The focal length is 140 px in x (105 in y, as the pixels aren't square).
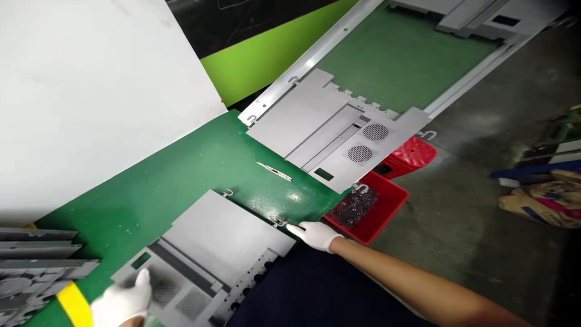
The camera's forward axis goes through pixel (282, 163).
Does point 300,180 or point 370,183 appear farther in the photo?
point 370,183

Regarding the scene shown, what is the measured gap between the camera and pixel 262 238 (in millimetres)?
443

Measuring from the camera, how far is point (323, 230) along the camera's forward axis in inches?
15.32

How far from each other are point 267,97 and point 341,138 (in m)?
0.321

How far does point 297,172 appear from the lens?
57.9 centimetres

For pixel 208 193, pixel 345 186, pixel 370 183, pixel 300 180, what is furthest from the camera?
pixel 370 183

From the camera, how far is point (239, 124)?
67.0 centimetres

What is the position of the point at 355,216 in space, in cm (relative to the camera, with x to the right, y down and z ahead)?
(63.0, 60.0, 124.2)

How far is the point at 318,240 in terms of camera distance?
0.360 meters

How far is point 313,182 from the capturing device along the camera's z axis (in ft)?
1.843

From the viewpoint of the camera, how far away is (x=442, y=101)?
41.0 cm

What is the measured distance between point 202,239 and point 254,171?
332mm

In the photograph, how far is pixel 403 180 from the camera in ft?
4.676

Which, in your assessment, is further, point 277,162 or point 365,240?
point 365,240

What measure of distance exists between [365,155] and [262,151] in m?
0.385

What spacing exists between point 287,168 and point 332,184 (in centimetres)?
22.1

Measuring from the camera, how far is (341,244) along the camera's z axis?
33.7cm

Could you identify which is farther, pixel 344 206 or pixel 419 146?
pixel 344 206

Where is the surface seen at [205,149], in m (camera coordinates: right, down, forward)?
(-0.327, -0.086, 0.621)

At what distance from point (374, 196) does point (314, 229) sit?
120.8cm

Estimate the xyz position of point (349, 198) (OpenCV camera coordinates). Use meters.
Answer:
(0.610, 0.413, 1.311)

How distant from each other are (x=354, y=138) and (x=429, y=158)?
0.957 metres

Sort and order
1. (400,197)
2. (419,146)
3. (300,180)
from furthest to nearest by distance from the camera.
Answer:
1. (400,197)
2. (419,146)
3. (300,180)
